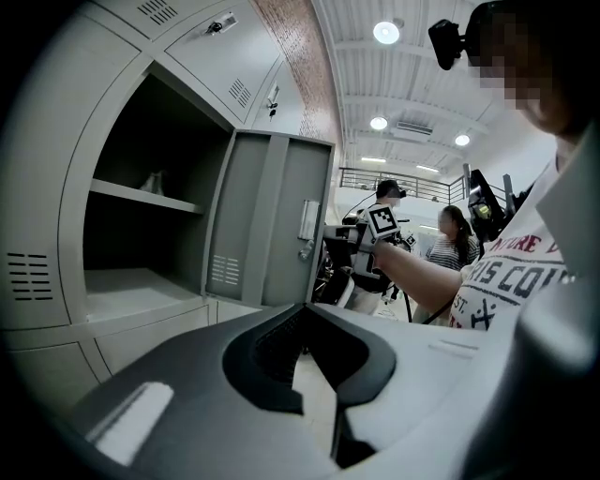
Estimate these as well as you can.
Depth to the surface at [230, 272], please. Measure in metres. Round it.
0.31
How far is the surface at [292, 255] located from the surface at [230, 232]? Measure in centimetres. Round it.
15
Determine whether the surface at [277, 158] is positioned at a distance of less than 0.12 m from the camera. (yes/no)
No
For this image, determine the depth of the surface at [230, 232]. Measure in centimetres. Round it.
31
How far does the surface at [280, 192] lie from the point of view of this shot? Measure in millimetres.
307
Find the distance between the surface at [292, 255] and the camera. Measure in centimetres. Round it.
31
